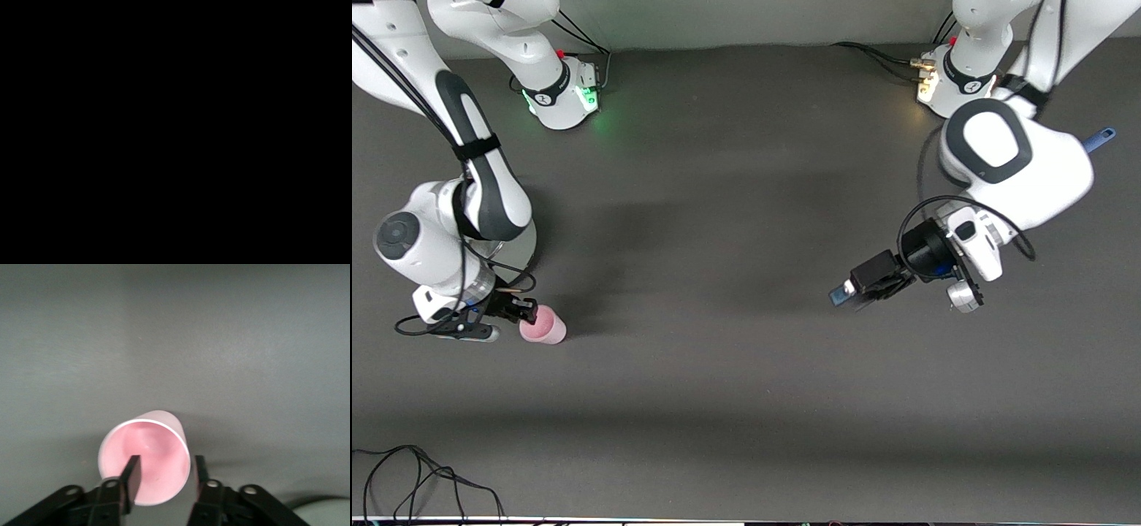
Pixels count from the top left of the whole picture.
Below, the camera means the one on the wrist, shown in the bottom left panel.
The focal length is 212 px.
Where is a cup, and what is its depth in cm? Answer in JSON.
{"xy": [158, 452], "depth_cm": 23.0}
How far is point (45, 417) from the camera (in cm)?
26.5
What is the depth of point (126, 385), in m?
0.26
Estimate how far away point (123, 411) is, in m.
0.26
